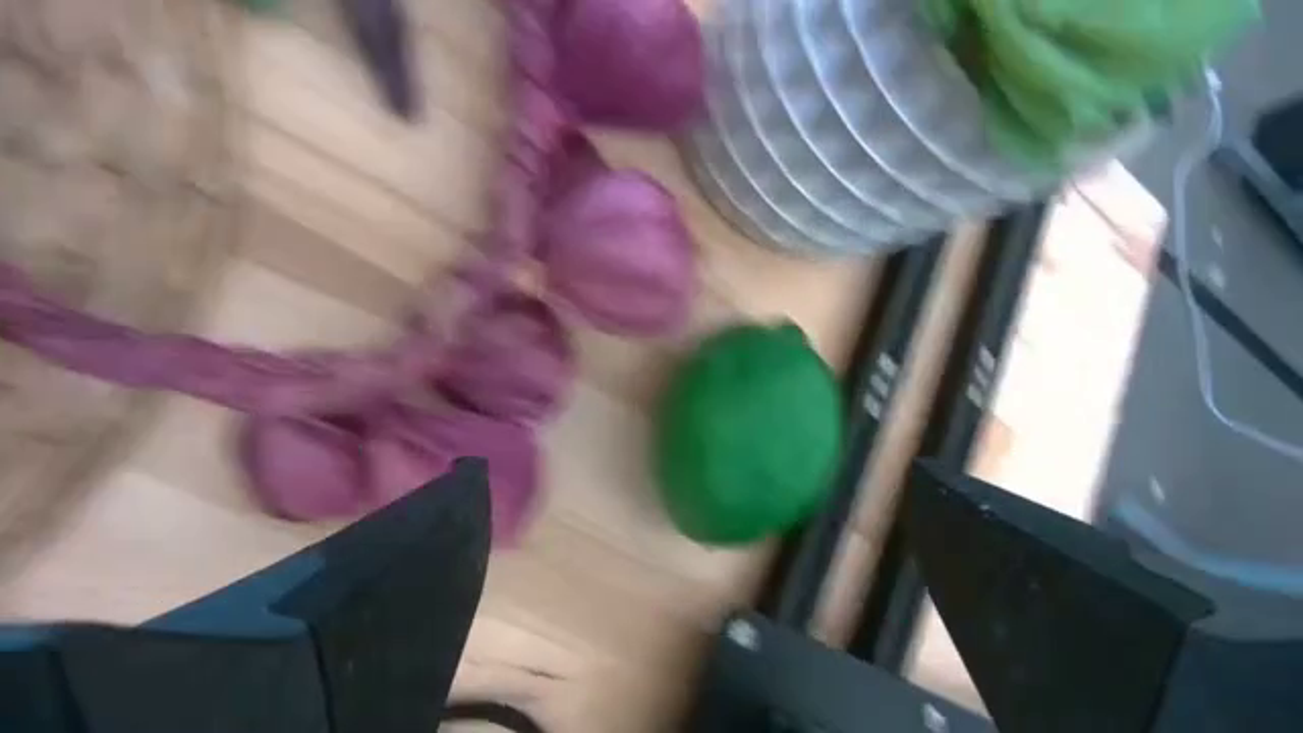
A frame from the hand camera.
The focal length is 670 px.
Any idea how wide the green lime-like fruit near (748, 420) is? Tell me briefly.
The green lime-like fruit near (748, 420): about 6.8cm.
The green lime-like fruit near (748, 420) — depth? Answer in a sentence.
Its depth is about 22.0cm.
